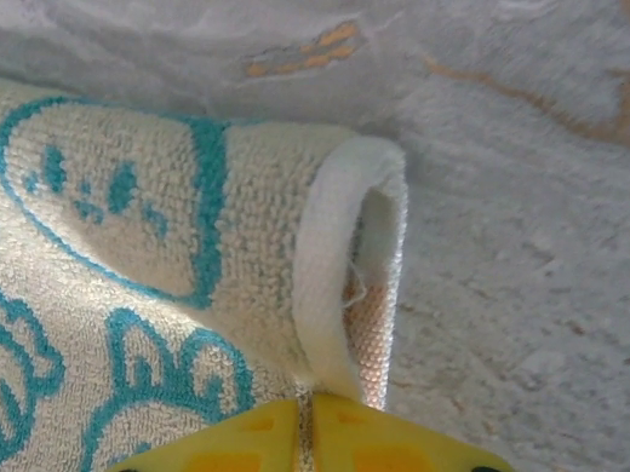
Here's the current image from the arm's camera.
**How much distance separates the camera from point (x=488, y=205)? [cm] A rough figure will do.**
8 centimeters

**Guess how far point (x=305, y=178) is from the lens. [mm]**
75 millimeters

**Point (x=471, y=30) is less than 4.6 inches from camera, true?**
Yes

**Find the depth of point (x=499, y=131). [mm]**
77 millimeters

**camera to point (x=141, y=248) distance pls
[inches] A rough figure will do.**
4 inches

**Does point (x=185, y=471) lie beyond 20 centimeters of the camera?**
No

